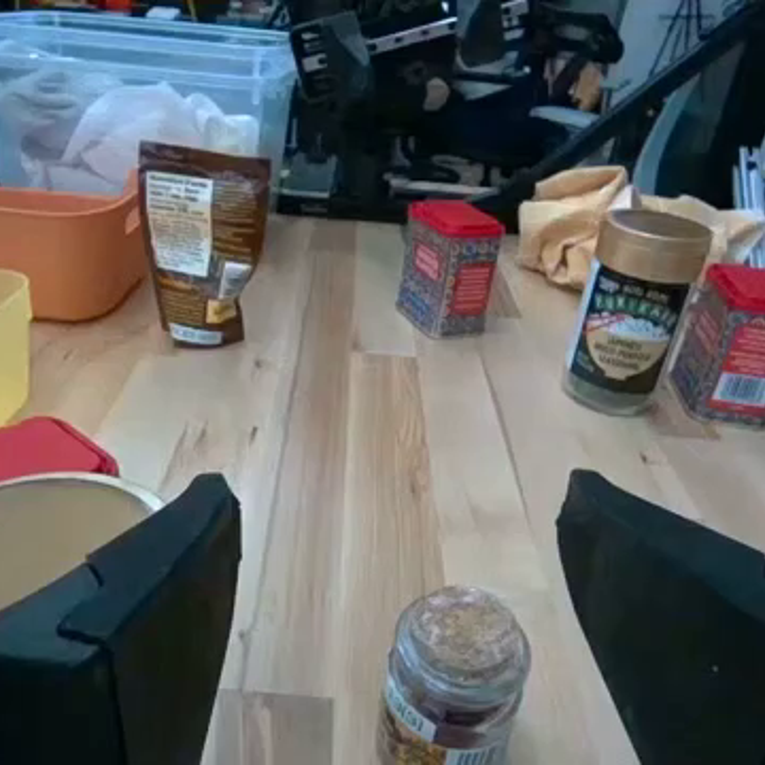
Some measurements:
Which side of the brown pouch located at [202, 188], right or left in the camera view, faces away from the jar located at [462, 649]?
left
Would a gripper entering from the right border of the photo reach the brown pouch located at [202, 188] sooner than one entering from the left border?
no
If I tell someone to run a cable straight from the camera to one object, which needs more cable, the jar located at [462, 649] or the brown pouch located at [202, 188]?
the brown pouch
